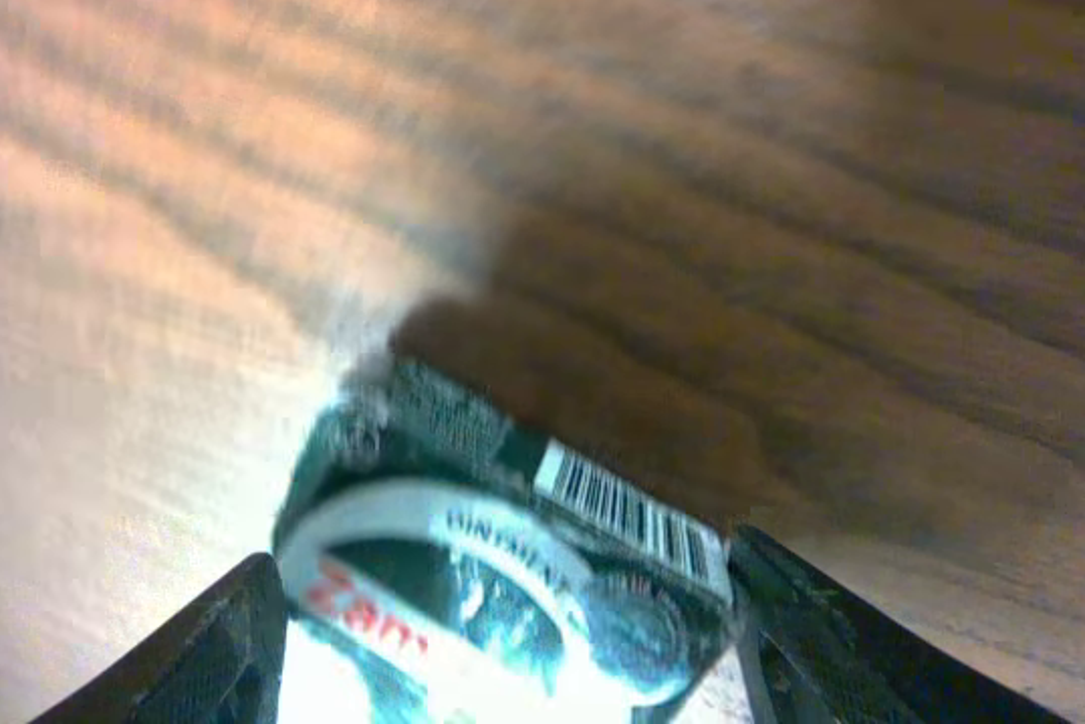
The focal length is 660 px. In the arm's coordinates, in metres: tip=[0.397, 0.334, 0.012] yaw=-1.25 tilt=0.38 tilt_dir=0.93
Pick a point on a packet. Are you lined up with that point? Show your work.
Packet: pixel (493, 583)
Going straight down, the gripper lands at: (484, 597)
Gap right in the image ~ 0.003 m
Gap up in the image ~ 0.007 m
Image right, in the arm's axes = (cos(yaw), sin(yaw)) = (cos(-1.25), sin(-1.25)) = (0.315, -0.949)
Image up, in the arm's axes = (-sin(yaw), cos(yaw)) = (0.949, 0.315)
Move = gap right * image right + gap up * image up = 0.003 * (0.315, -0.949) + 0.007 * (0.949, 0.315) = (0.008, -0.001) m
New position = tip + move = (0.397, 0.334) + (0.008, -0.001) = (0.405, 0.333) m
Length of the move = sqrt(0.008**2 + (-0.001)**2) = 0.008 m
Lined up (within 0.02 m)? 0.008 < 0.02, so yes
